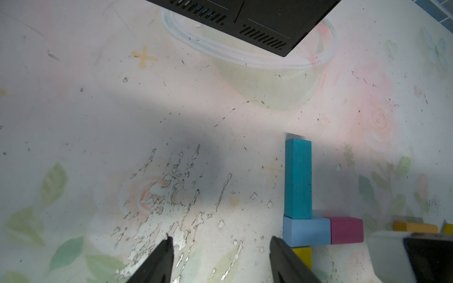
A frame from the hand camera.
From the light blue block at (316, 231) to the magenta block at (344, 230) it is 0.05 meters.
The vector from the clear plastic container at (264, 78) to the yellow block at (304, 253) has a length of 0.20 meters.
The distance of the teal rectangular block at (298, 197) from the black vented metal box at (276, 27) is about 0.18 meters.
